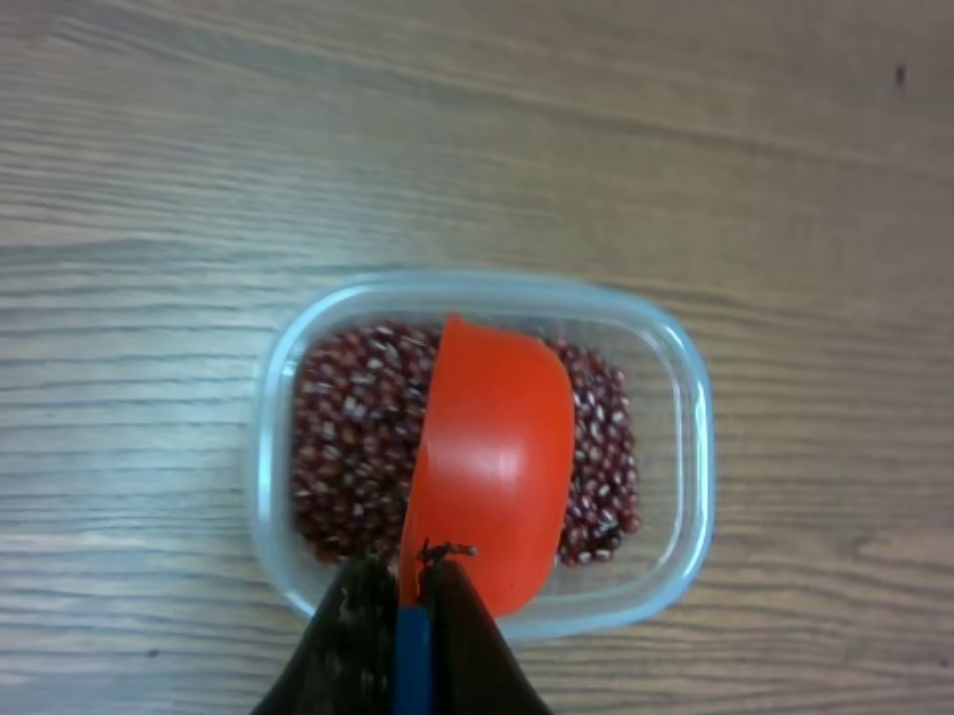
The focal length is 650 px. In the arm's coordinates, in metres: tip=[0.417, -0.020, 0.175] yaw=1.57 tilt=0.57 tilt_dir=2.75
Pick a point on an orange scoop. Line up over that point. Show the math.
Orange scoop: at (495, 447)
Going straight down, the gripper lands at: (329, 488)
Offset right in the picture ≈ 0.019 m
Offset up in the picture ≈ 0.020 m
Picture right, in the arm's axes = (cos(yaw), sin(yaw)) = (cos(1.57), sin(1.57)) = (0.001, 1.000)
Picture up, in the arm's axes = (-sin(yaw), cos(yaw)) = (-1.000, 0.001)
Move = offset right × picture right + offset up × picture up = 0.019 × (0.001, 1.000) + 0.020 × (-1.000, 0.001) = (-0.020, 0.019) m
New position = tip + move = (0.417, -0.020) + (-0.020, 0.019) = (0.397, -0.001) m
Length of the move = √((-0.020)² + 0.019²) = 0.028 m
Lined up before moving (within 0.02 m)? 0.028 ≥ 0.02, so no
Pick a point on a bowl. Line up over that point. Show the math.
Bowl: at (611, 594)
Going straight down, the gripper lands at: (329, 488)
Offset right in the picture ≈ 0.094 m
Offset up in the picture ≈ -0.035 m
Picture right, in the arm's axes = (cos(yaw), sin(yaw)) = (cos(1.57), sin(1.57)) = (0.001, 1.000)
Picture up, in the arm's axes = (-sin(yaw), cos(yaw)) = (-1.000, 0.001)
Move = offset right × picture right + offset up × picture up = 0.094 × (0.001, 1.000) + (-0.035) × (-1.000, 0.001) = (0.035, 0.094) m
New position = tip + move = (0.417, -0.020) + (0.035, 0.094) = (0.452, 0.074) m
Length of the move = √(0.035² + 0.094²) = 0.100 m
Lined up before moving (within 0.02 m)? 0.100 ≥ 0.02, so no
